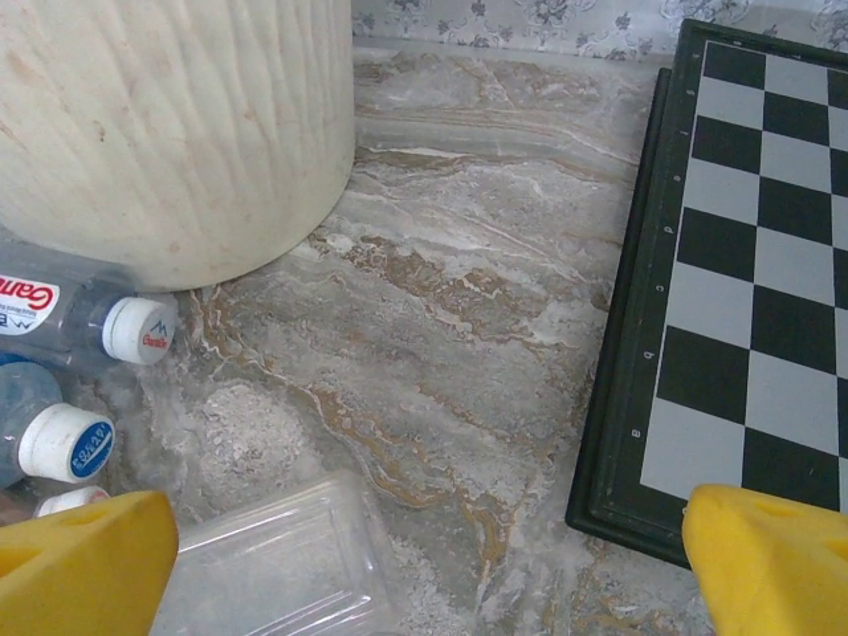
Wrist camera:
> What's the lateral misalignment of the blue bottle @ (54, 440) relative to the jaws (cm)? Leave out the unit. Count left as positive.
15.3
> How far should the end effector advance along its axis to be level with the checkerboard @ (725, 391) (cm)? Leave out the unit.
12.8
> If the gripper moves 13 cm in the direction it points, is it still short of the blue bottle @ (54, 440), or not? Write 1 for yes and 0 for no.
0
